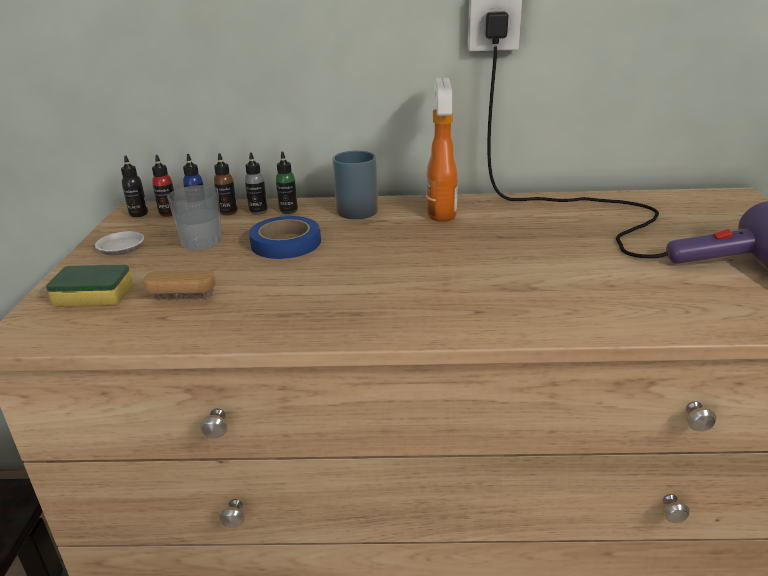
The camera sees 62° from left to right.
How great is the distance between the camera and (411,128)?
1.170m

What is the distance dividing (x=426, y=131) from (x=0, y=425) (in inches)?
47.92

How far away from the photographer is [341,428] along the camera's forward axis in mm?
840

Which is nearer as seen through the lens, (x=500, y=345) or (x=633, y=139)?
(x=500, y=345)

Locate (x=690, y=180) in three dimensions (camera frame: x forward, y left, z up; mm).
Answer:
(1212, -579, 203)

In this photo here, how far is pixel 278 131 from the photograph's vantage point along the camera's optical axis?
117.5 cm

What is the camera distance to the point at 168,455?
2.843 ft

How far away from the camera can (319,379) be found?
0.802m

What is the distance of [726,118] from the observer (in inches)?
45.45

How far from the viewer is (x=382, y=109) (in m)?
1.154

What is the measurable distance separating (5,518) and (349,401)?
886 mm

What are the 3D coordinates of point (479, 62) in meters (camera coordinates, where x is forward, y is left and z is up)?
(1.113, -0.166, 0.391)

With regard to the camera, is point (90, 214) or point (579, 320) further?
point (90, 214)

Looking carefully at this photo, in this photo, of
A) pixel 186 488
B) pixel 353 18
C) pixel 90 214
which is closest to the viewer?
pixel 186 488

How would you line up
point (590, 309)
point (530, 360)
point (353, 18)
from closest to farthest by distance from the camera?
point (530, 360), point (590, 309), point (353, 18)

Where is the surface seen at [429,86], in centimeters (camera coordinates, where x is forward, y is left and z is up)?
(113.3, -8.0, 35.6)

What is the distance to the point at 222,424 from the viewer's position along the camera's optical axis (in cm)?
80.3

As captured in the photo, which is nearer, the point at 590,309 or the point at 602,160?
the point at 590,309

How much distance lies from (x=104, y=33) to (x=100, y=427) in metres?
0.677

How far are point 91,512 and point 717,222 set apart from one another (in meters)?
1.076

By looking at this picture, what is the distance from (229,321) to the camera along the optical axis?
2.742ft

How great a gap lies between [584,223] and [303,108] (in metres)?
0.533

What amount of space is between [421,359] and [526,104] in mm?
597
